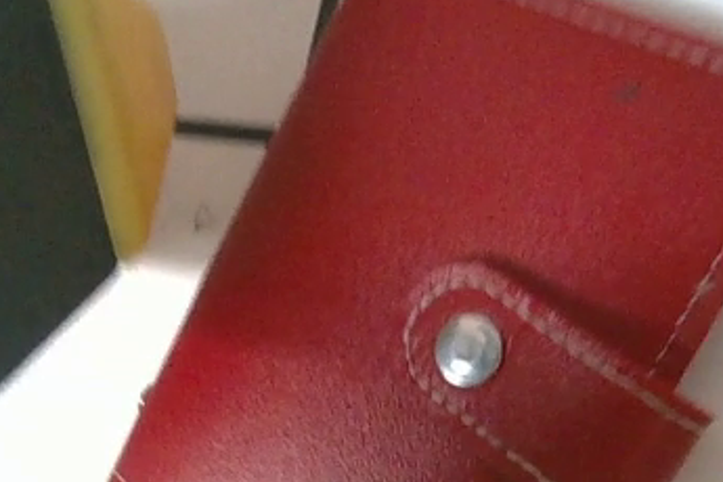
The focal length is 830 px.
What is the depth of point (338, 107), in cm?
13.1
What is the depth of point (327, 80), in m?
0.133
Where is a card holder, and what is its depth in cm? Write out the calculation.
Position in the image: (403, 430)
Opposite edges: (238, 215), (697, 441)
Size in the image = √((697 − 238)² + (441 − 215)²) = 512 px
Actual size ≈ 7.8 cm
Distance from the camera = focal length × actual size ÷ size in the image = 830 × 7.8 ÷ 512 = 12.6 cm
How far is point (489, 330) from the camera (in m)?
0.114
